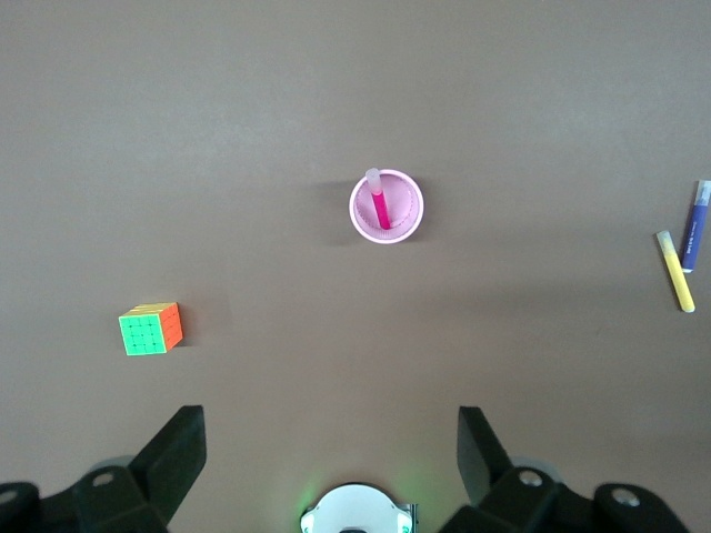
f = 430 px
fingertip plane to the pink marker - 35.3 centimeters
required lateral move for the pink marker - right
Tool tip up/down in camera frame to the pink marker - up
